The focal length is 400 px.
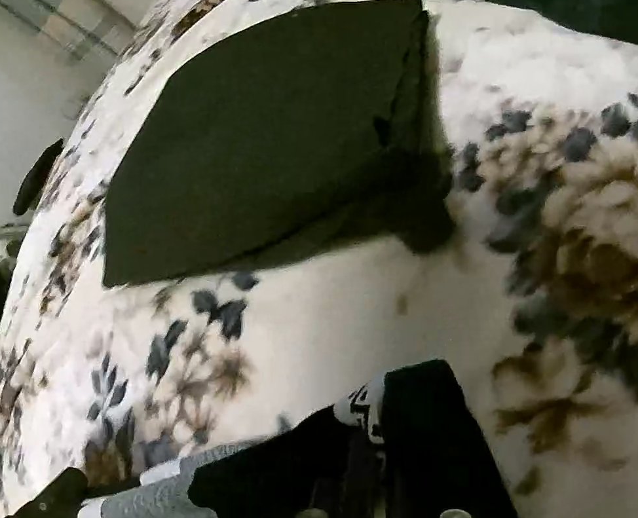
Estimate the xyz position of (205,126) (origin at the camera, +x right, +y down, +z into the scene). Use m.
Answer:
(-0.096, -0.112, 0.316)

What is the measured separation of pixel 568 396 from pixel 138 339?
32.7 cm

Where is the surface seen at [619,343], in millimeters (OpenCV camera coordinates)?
(137, 34, 144)

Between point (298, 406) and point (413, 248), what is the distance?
0.11 meters

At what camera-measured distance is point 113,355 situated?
0.34 metres

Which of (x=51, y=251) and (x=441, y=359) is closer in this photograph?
(x=441, y=359)

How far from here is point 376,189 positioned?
0.698 feet

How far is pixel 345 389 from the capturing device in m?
0.21

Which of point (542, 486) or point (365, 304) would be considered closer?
point (542, 486)

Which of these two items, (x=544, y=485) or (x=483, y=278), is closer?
(x=544, y=485)

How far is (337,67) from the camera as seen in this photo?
0.27 metres

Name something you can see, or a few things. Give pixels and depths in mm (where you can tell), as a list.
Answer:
- small grey-and-white garment [156,513]
- cream floral blanket [614,257]: 160 mm
- folded dark cloth [267,139]: 264 mm

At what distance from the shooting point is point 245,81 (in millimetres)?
314

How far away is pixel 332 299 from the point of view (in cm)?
23.7

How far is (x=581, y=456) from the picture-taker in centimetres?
13.4

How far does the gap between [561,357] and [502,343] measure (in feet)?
0.10

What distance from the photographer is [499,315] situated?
0.601ft

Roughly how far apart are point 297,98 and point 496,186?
0.485ft
